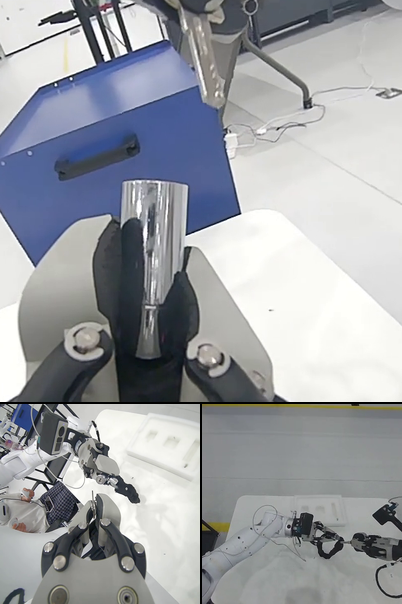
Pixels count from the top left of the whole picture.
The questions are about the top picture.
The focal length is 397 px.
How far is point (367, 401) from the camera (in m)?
0.355
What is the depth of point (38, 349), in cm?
9.8
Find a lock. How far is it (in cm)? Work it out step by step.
Position in the image: (153, 266)
Opposite edges: (150, 358), (155, 181)
Apparent span = sqrt((155 - 150)^2 + (358 - 181)^2) = 177 px
Real span: about 5.4 cm
Distance from the camera = focal length * real span / apparent span = 397 * 5.4 / 177 = 12.1 cm
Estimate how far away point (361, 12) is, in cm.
389.9
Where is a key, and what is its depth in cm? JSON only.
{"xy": [203, 55], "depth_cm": 12.1}
